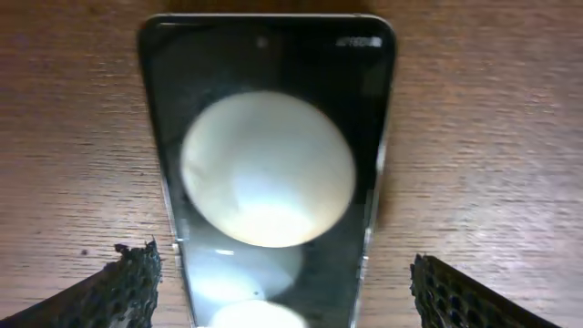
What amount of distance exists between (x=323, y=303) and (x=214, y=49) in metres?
0.103

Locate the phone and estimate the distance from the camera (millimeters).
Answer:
(314, 281), 114 millimeters

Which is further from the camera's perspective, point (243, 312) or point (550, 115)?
point (243, 312)

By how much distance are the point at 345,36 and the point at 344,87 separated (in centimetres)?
1.3

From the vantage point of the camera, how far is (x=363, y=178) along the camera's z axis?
0.097 meters

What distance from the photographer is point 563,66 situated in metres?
0.084

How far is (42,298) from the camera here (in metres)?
0.143

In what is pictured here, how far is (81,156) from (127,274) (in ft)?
0.184

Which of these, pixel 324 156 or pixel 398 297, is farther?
pixel 398 297

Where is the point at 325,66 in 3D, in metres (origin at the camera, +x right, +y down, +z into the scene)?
(0.009, -0.027, 0.081)

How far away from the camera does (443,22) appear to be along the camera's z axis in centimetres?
8.2

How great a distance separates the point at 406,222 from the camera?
109 millimetres

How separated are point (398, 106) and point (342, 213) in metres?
0.039

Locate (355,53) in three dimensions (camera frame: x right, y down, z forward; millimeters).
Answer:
(17, -30, 80)

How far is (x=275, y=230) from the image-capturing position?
3.89 inches

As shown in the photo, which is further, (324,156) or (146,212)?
(146,212)

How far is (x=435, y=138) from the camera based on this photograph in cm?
9.5

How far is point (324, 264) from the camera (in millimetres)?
111
